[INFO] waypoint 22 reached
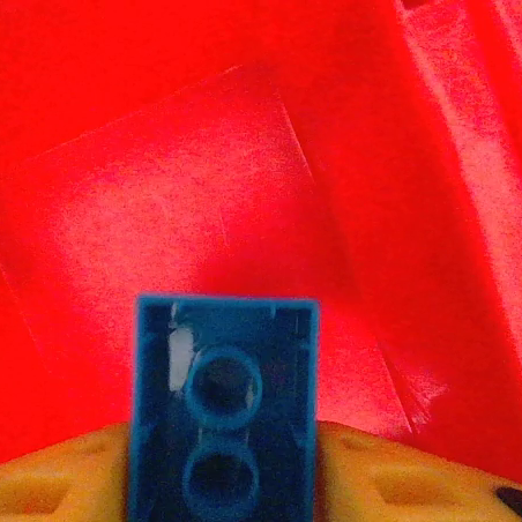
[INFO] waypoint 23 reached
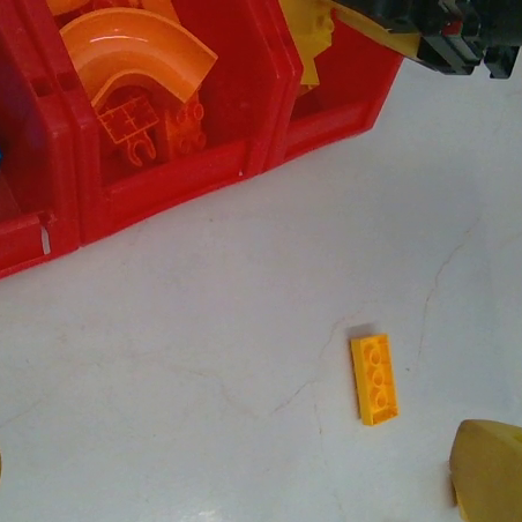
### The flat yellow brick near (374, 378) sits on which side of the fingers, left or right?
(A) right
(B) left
A

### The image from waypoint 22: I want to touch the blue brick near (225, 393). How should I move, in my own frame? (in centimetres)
Right by 0.0 cm, up by 1.5 cm, back by 0.1 cm.

